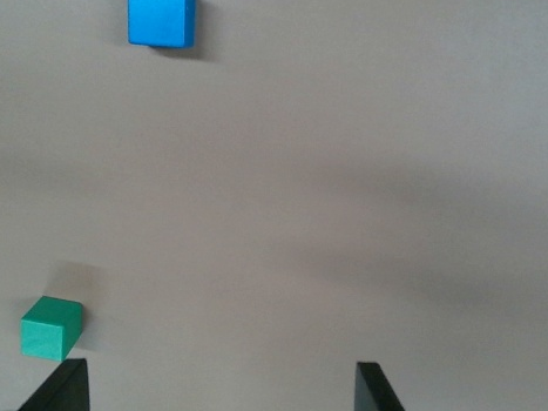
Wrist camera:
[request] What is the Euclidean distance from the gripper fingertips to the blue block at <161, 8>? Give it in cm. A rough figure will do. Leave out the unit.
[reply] 32
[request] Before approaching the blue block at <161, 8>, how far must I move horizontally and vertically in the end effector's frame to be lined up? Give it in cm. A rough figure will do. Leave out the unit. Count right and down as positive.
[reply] [-7, -20]
